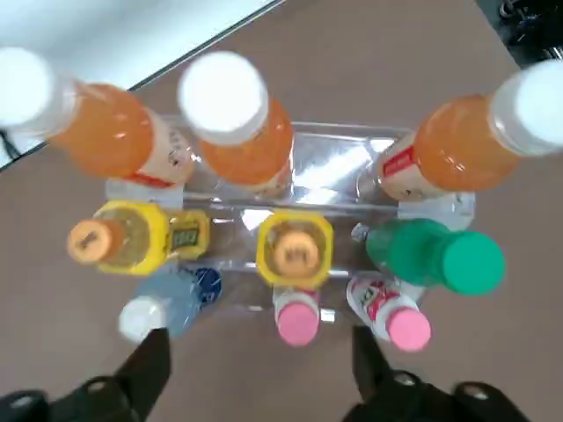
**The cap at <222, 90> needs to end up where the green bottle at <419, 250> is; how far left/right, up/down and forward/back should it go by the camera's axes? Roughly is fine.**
right by 143 millimetres, then down by 86 millimetres, then forward by 139 millimetres

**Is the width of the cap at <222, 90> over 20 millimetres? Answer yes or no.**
yes

